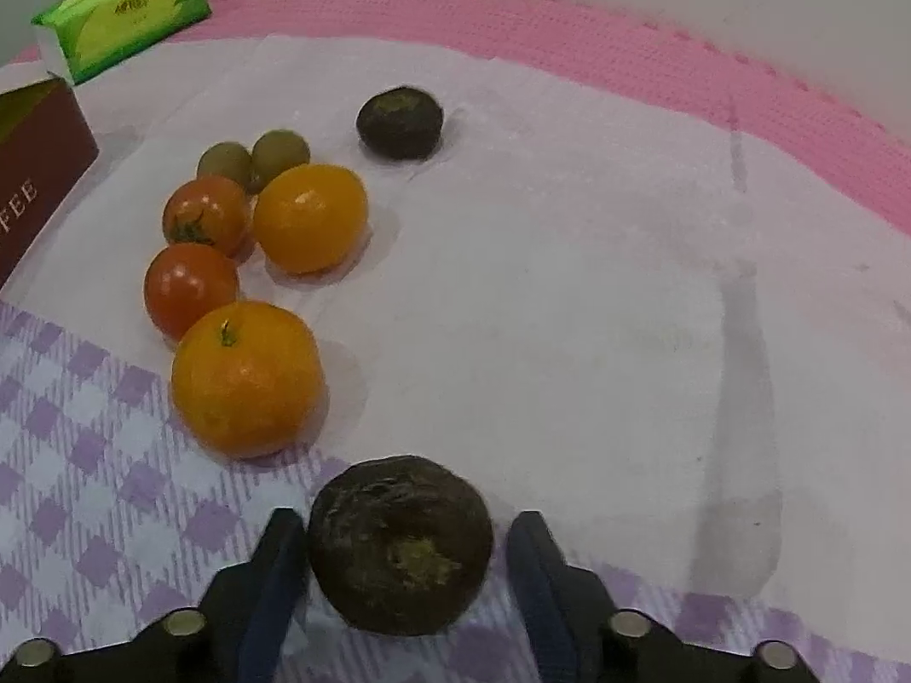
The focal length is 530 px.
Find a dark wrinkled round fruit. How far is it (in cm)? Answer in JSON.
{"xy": [400, 547], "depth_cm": 10.3}
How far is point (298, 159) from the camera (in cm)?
19.0
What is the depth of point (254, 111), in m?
0.23
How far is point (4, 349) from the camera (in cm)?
16.4
